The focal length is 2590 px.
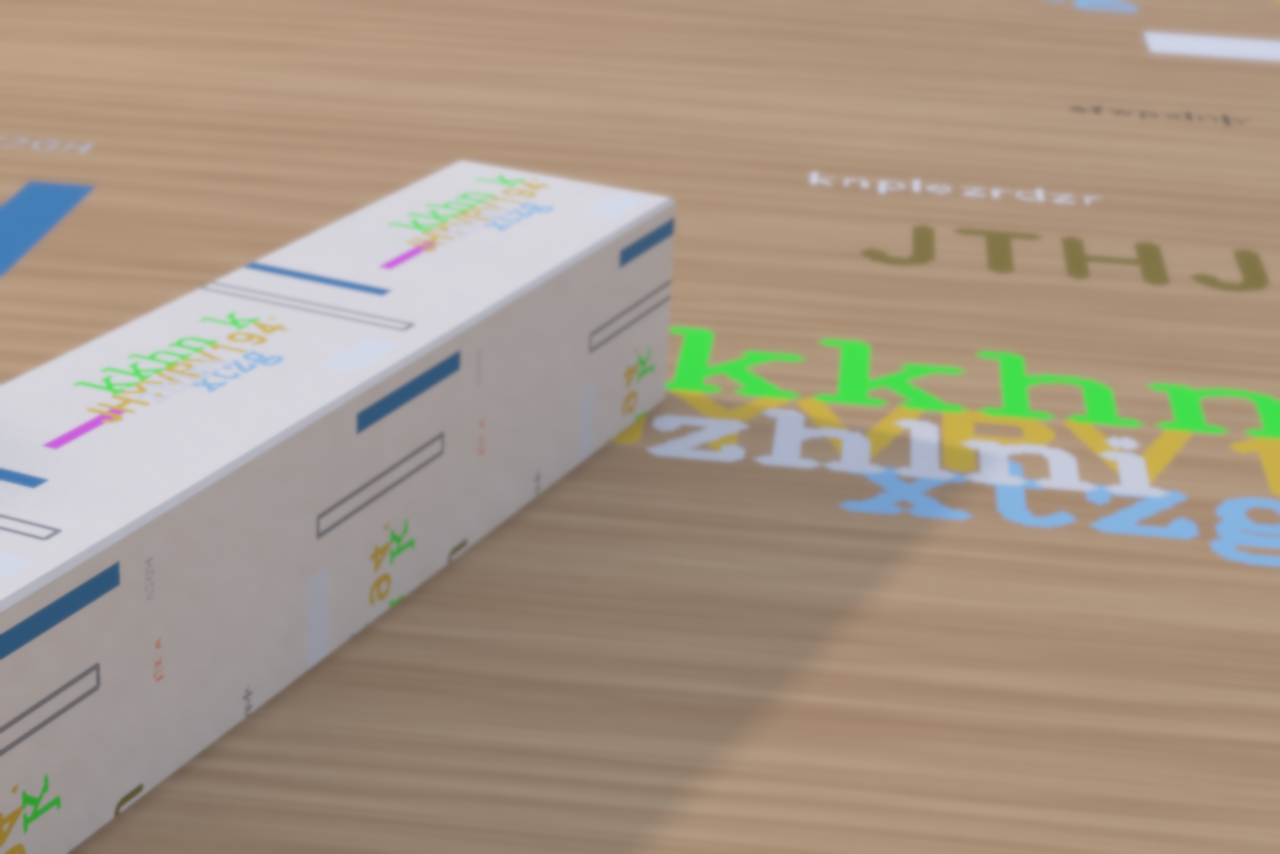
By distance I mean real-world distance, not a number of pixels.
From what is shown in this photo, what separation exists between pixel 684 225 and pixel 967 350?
87 millimetres

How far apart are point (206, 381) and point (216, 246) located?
0.177 m

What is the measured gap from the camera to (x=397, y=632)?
0.365 meters

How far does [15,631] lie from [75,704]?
17 mm

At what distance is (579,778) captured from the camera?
0.330 meters

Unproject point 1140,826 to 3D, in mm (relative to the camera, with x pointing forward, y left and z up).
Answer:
(325, -63, -50)

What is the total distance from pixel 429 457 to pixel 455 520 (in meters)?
0.016

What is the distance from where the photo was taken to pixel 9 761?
0.291 m

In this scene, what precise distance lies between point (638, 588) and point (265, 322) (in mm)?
67

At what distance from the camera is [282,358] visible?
1.176ft

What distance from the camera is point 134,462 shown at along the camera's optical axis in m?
0.322

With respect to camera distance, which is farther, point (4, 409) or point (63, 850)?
point (4, 409)

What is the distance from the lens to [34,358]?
1.504ft

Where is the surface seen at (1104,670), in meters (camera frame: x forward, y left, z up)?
(0.365, -0.066, -0.034)

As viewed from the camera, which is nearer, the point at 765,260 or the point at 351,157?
the point at 765,260

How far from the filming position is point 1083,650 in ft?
1.216

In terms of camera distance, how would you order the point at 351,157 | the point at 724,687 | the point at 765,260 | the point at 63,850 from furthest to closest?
the point at 351,157, the point at 765,260, the point at 724,687, the point at 63,850

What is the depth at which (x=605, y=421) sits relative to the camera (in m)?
0.430

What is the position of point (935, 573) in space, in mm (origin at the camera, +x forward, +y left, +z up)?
(393, -45, -22)

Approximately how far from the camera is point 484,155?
592 mm

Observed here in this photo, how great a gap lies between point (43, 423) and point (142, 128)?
0.278 m

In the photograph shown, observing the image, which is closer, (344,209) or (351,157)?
(344,209)

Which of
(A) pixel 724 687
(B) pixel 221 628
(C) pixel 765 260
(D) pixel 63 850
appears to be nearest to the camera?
(D) pixel 63 850
